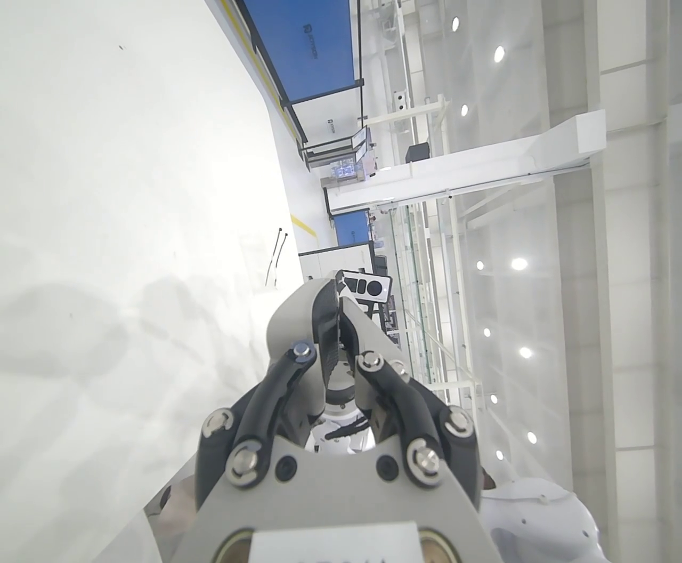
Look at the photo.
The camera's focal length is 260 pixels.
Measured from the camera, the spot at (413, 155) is 399 cm away.
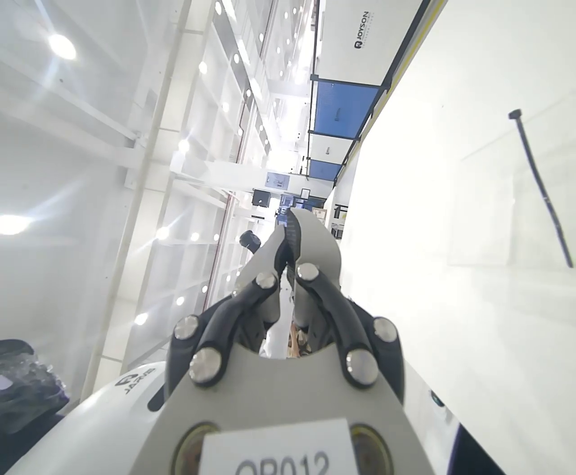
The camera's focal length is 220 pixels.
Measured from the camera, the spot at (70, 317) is 497 cm away.
